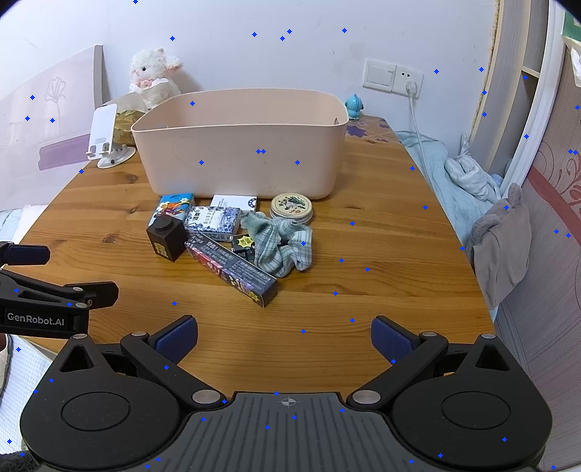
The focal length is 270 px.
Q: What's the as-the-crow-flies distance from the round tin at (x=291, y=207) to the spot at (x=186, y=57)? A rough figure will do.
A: 63 cm
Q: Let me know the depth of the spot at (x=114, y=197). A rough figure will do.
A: 39 cm
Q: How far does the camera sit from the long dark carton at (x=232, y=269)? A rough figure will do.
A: 26 cm
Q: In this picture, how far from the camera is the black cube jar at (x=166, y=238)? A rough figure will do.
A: 27 cm
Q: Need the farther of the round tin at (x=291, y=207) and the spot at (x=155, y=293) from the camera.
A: the round tin at (x=291, y=207)
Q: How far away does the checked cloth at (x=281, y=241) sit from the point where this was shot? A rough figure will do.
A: 29 cm
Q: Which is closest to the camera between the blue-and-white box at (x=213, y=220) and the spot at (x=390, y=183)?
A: the blue-and-white box at (x=213, y=220)
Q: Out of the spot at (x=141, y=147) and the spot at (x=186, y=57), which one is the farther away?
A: the spot at (x=186, y=57)
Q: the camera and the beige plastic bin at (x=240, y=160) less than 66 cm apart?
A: yep
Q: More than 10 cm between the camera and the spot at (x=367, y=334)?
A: yep
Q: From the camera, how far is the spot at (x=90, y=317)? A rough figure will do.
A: 24 cm
